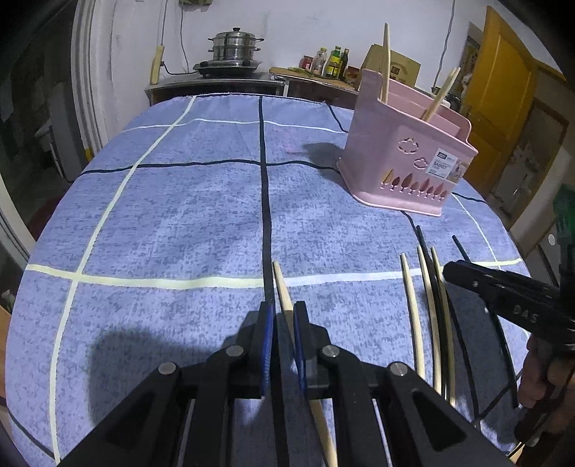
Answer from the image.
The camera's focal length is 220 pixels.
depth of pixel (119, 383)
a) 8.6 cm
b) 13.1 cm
a) 8.6 cm

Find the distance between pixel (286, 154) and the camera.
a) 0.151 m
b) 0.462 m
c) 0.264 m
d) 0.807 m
c) 0.264 m

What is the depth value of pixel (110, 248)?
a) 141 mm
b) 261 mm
a) 141 mm

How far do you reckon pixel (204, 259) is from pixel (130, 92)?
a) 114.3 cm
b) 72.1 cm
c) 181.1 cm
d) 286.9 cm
a) 114.3 cm

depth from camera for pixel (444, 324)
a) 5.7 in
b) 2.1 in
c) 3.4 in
a) 5.7 in

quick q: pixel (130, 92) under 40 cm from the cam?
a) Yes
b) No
b) No

